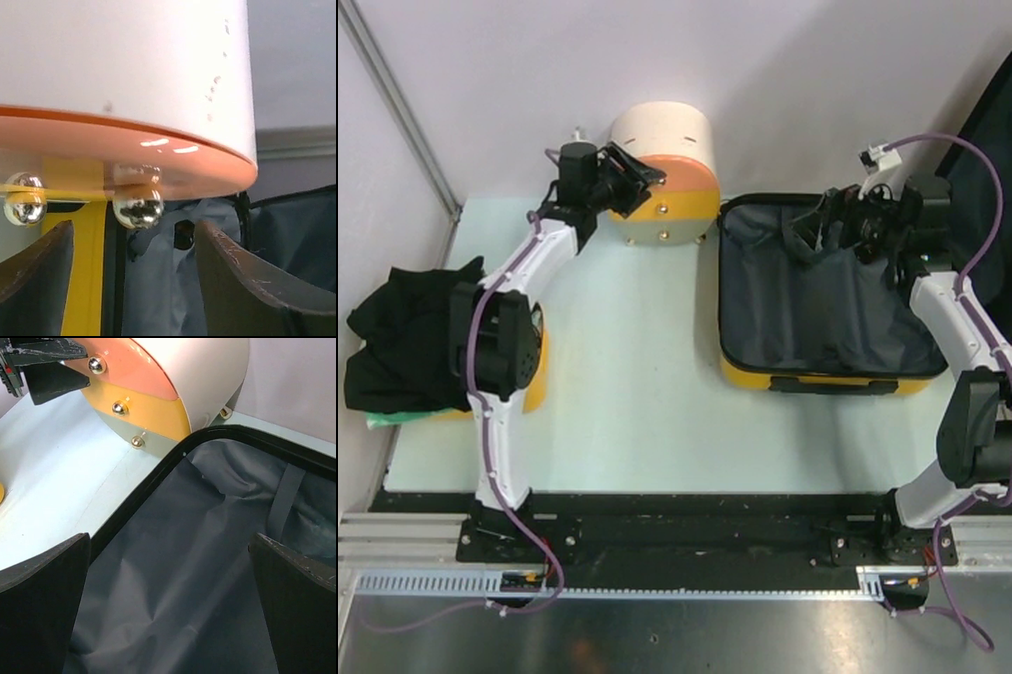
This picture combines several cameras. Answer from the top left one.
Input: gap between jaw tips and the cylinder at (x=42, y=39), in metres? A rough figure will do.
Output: 0.08 metres
